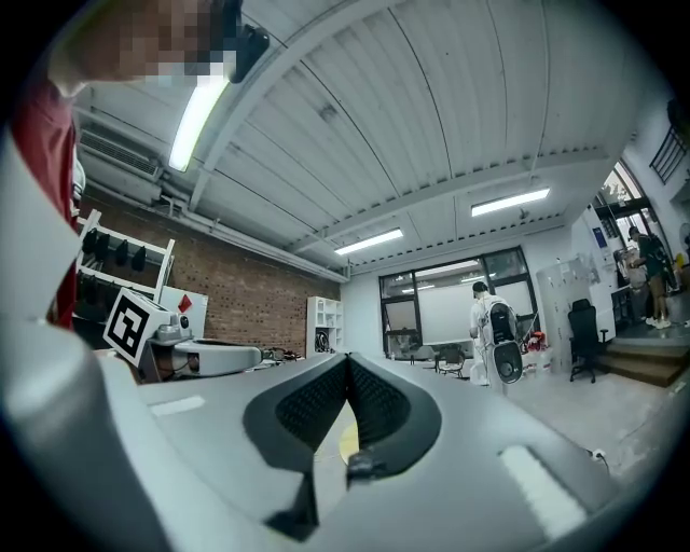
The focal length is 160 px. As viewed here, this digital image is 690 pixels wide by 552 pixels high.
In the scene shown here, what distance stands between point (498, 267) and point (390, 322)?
2755 millimetres

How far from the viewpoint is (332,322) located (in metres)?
3.667

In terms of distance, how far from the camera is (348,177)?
1.753 metres

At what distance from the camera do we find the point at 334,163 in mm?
1563

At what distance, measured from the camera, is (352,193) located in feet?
6.568

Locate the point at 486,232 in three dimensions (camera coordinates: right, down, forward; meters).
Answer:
(2.858, -0.860, 2.696)

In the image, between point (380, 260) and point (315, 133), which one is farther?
point (380, 260)

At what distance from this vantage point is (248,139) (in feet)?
3.864

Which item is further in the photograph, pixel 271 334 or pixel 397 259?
pixel 397 259

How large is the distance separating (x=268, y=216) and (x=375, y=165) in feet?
5.754

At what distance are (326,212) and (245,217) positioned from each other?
133.9cm

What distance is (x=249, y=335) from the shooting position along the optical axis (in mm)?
2328

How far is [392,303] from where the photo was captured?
12.954 ft

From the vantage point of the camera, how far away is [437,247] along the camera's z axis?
330.7 cm

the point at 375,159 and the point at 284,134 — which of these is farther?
the point at 375,159

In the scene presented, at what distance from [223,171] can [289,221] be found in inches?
48.14

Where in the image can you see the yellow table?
(348, 440)

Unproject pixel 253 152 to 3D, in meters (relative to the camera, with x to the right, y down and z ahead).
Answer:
(-0.977, -1.268, 1.324)
